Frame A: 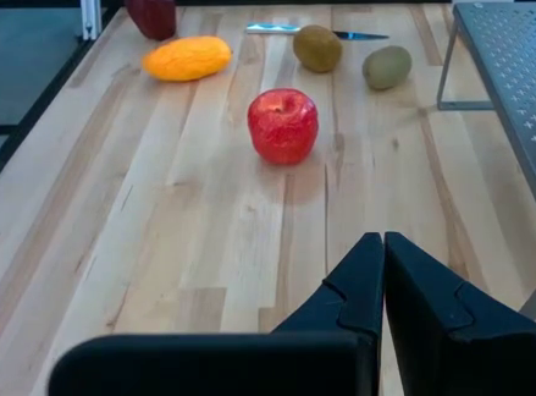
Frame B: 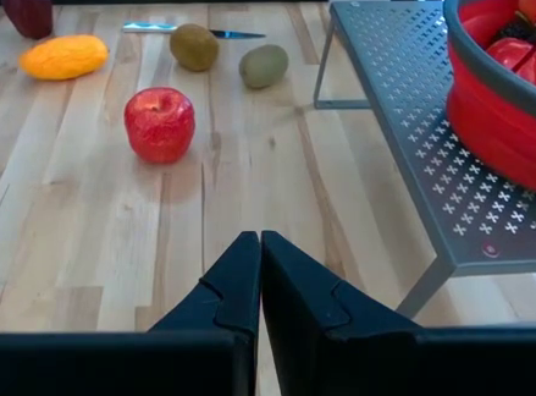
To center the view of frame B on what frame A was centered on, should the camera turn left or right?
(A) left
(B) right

(A) left

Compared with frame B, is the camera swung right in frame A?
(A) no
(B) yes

(A) no

